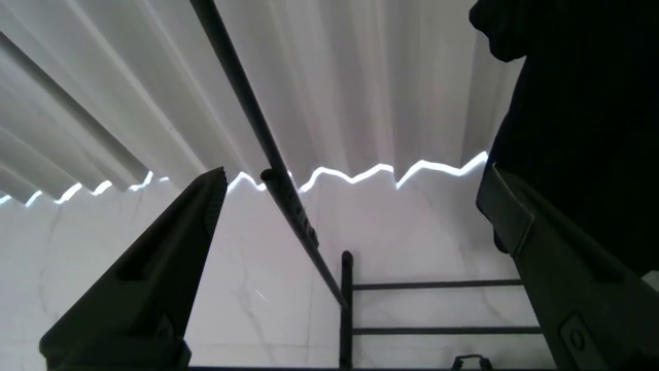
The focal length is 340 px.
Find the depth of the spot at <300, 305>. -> The z-distance from the camera to the spot at <300, 305> is 1.152 m.
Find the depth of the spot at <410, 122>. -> The z-distance from the camera to the spot at <410, 122> is 1.177 m.
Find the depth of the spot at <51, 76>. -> The z-distance from the camera to the spot at <51, 76> is 1.065 m.
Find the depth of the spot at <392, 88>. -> The z-distance from the camera to the spot at <392, 88> is 1.046 m.
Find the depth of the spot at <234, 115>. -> The z-distance from the camera to the spot at <234, 115> is 1.168 m.
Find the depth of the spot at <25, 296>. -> The z-distance from the camera to the spot at <25, 296> is 1.378 m.
